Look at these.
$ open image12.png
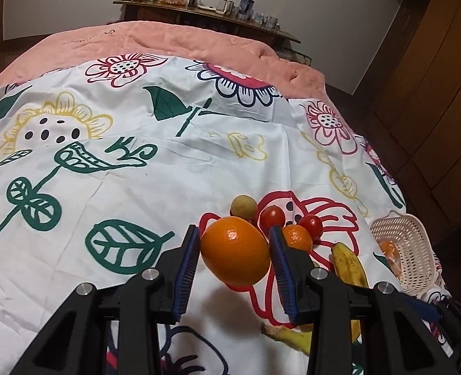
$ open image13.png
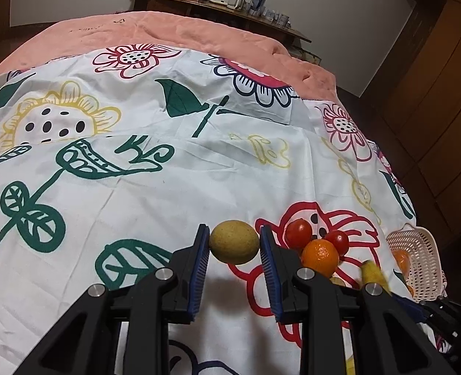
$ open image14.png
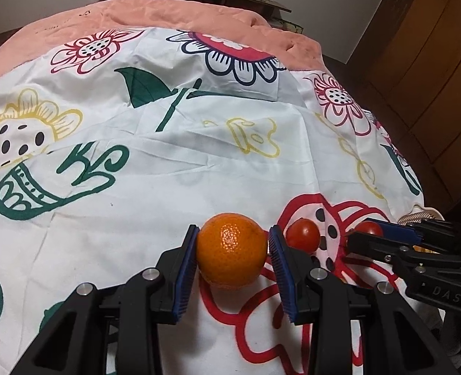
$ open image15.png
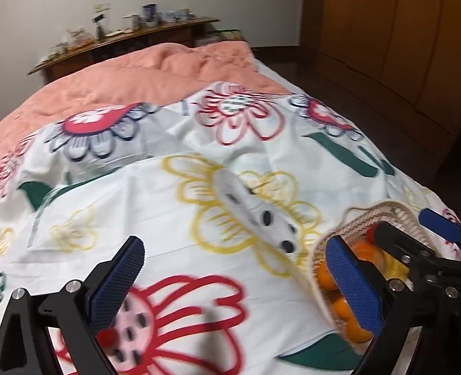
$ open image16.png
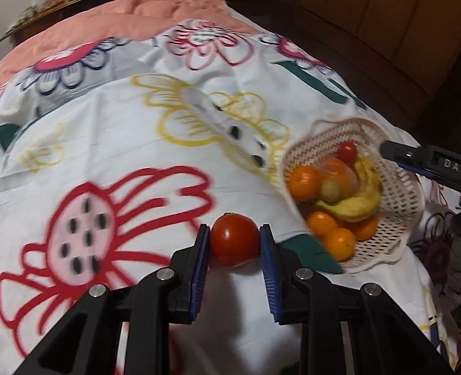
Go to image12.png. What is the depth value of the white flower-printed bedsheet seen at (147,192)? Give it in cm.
About 19.0 centimetres
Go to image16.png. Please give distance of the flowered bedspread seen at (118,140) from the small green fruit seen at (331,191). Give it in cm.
About 21.8 centimetres
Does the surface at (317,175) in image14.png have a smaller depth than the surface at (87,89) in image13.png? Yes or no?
Yes
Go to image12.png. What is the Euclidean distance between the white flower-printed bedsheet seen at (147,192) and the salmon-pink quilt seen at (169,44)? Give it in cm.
About 82.5 centimetres
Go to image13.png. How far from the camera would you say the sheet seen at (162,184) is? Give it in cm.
About 18.3 centimetres
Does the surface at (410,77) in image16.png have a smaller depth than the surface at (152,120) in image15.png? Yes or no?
No
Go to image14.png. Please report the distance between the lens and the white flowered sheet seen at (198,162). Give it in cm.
About 18.7 centimetres
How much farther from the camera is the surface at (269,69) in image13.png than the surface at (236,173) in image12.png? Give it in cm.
38.4 centimetres
